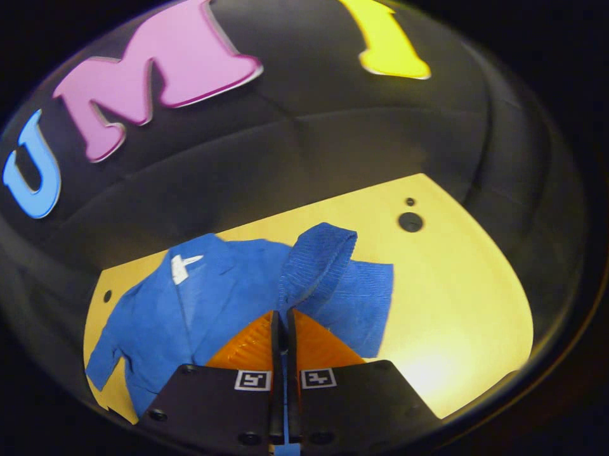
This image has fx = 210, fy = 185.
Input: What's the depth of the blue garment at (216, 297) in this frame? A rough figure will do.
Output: 30 cm.
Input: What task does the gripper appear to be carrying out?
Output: Folding a piece of clothing
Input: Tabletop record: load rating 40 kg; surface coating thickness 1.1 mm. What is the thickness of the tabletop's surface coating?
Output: The tabletop's surface coating is 1.1 mm thick.
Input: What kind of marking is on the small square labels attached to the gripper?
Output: Black-and-white square marker patterns
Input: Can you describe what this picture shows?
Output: A gripper with orange fingers is handling a blue garment on a pale yellow tabletop, with large colorful letters on a dark surface behind it.
